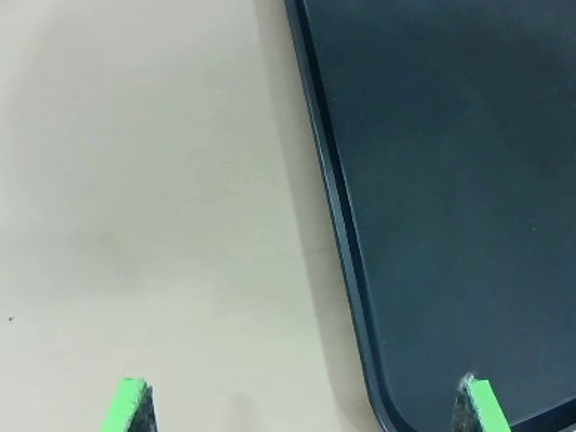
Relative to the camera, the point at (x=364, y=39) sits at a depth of 0.283 metres.
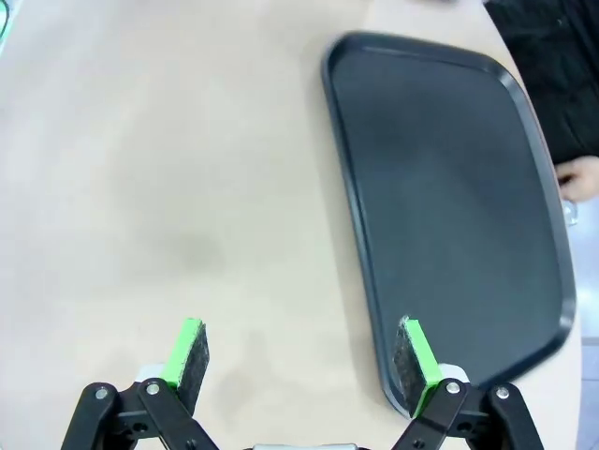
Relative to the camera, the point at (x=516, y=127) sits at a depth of 0.314 metres.
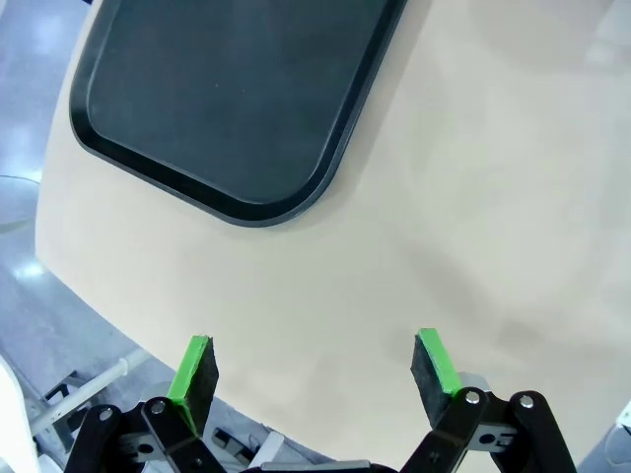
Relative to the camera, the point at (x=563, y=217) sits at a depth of 0.185 metres.
